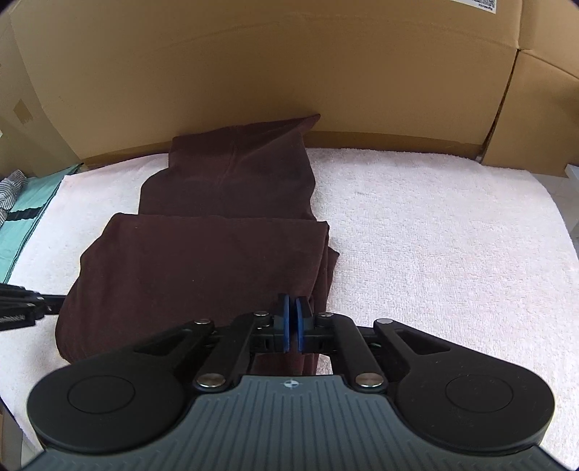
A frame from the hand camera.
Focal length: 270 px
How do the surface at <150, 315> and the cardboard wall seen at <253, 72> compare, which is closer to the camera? I'd say the surface at <150, 315>.
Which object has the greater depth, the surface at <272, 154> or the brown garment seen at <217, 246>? I'd go with the surface at <272, 154>.
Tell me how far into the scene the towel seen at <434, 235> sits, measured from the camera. Around 8.3 inches.
